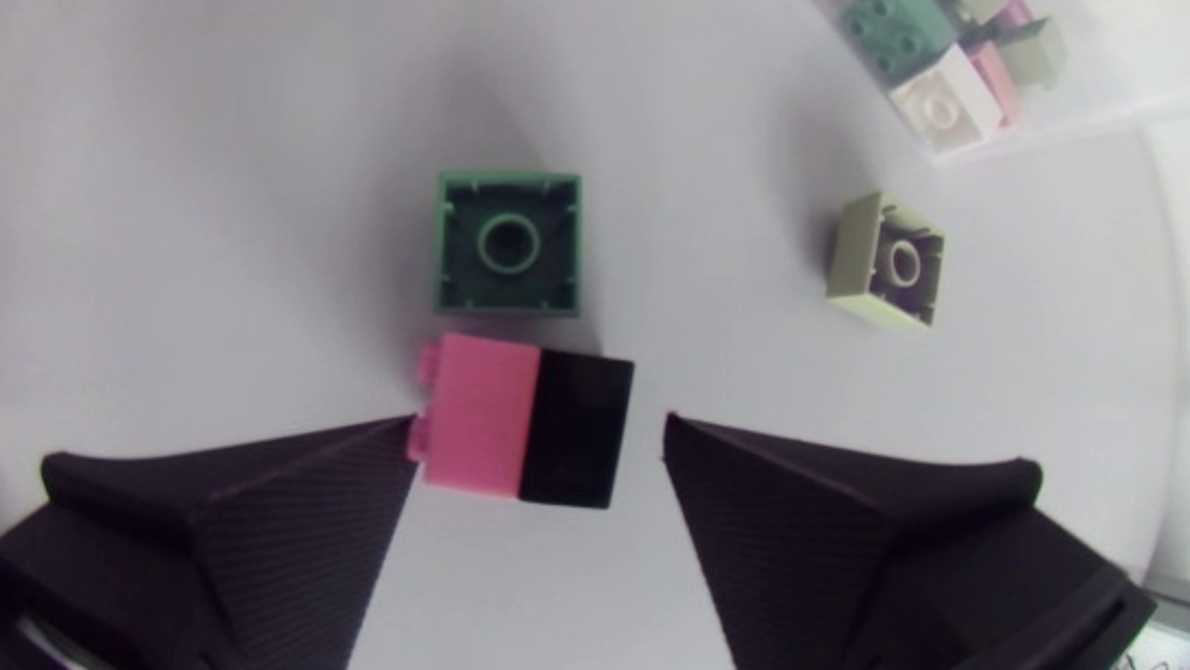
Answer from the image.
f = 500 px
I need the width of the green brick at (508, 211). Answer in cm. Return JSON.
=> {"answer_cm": 3.1}
